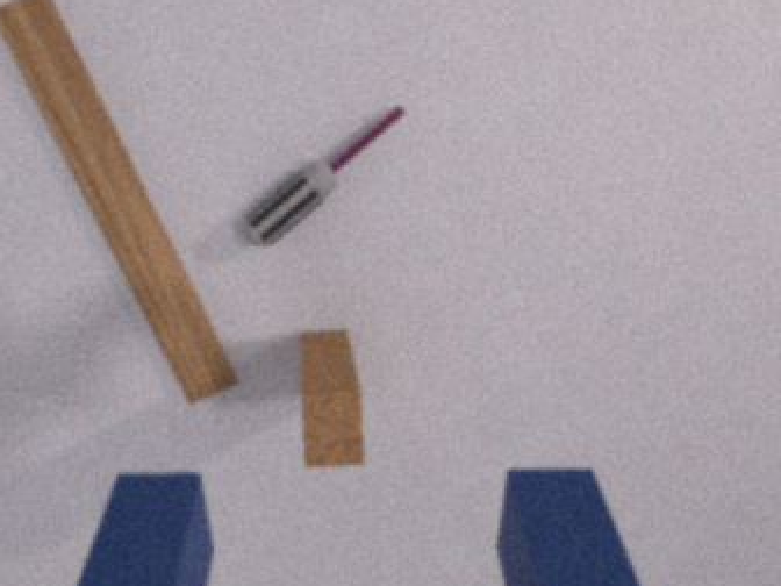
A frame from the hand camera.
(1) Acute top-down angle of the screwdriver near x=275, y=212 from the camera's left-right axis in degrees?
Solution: 39
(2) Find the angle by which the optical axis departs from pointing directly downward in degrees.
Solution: 16
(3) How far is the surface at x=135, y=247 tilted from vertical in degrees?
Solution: 90
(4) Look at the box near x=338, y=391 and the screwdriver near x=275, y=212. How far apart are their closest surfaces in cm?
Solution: 4.1
